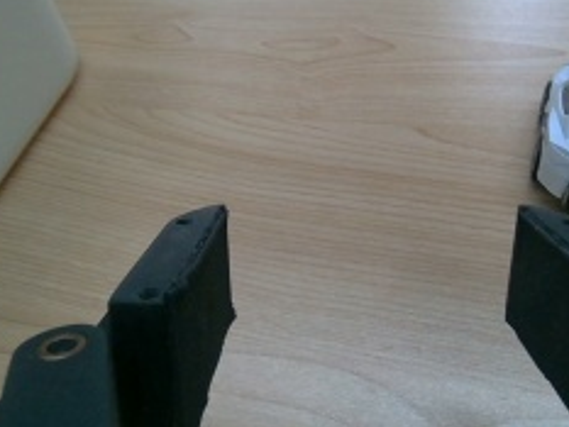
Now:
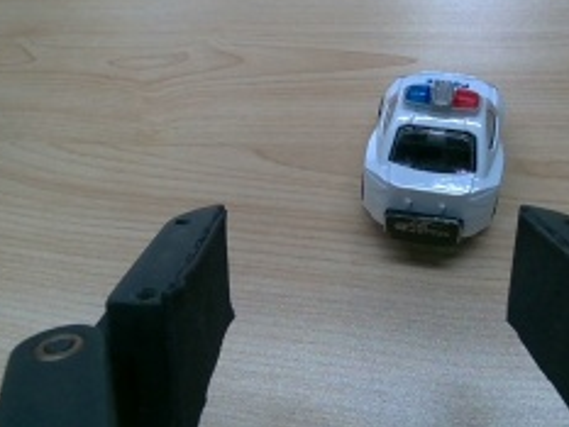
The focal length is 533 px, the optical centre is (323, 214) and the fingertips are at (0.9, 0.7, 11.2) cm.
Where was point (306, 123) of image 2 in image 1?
[464, 105]
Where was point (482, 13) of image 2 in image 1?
out of view
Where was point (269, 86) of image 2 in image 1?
[423, 71]
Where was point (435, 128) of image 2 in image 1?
out of view
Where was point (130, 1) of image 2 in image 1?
out of view
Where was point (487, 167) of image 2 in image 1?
out of view
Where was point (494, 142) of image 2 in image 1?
out of view
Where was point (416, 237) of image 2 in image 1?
out of view
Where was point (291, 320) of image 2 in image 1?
[474, 282]
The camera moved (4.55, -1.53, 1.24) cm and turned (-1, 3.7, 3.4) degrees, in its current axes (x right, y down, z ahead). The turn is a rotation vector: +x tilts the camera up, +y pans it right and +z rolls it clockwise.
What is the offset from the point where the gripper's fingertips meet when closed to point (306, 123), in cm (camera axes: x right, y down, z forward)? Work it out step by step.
Match in image 1: (464, 105)
Lens distortion: small
With the camera's turn undone = (464, 105) rotated by (1, -3.7, -3.4) degrees = (421, 90)
Parallax in x = 421 − 306 = 115 px
Pixels from centre = 421 − 323 = 98 px
Depth = (focal length × move right − pixels from centre × move ahead) ÷ parallax = (533 × 4.55 − 98 × 1.24) ÷ 115 = (2425.15 − 121.52) ÷ 115 = 2303.63 ÷ 115 = 20.0 cm
Right of the camera = (x − centre x) × depth ÷ focal length = (306 − 323) × 20.0 ÷ 533 = -0.6 cm
Down from the camera = (y − centre y) × depth ÷ focal length = (123 − 214) × 20.0 ÷ 533 = -3.4 cm
From the fingertips = (right, down, depth) − fingertips = (-0.6, -3.4, 20.0) − (0.9, 0.7, 11.2) = (-1.5, -4.1, 8.8) cm
Is that point where the fingertips would close? no
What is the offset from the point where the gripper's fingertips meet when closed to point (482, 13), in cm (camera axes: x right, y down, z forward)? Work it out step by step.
Match in image 1: out of view, so can't triangulate
Depth by eye ≈ 22.7 cm
Right of the camera = (x − centre x) × depth ÷ focal length = (482 − 323) × 22.7 ÷ 533 = 6.8 cm
Down from the camera = (y − centre y) × depth ÷ focal length = (13 − 214) × 22.7 ÷ 533 = -8.6 cm
From the fingertips = (right, down, depth) − fingertips = (6.8, -8.6, 22.7) − (0.9, 0.7, 11.2) = (5.9, -9.3, 11.5) cm
Is that point where the fingertips would close? no
